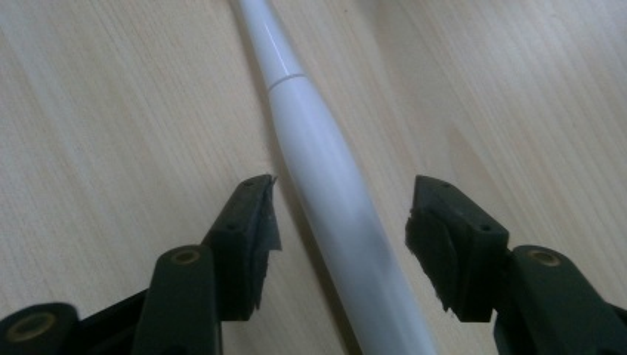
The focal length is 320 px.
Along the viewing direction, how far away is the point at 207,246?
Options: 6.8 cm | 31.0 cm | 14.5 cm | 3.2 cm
6.8 cm
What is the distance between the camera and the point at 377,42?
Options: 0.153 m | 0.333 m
0.153 m
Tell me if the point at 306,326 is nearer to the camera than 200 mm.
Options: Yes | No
Yes
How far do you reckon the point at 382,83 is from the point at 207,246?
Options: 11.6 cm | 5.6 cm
11.6 cm
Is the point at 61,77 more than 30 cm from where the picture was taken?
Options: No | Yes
No
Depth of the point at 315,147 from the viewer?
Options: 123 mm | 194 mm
123 mm
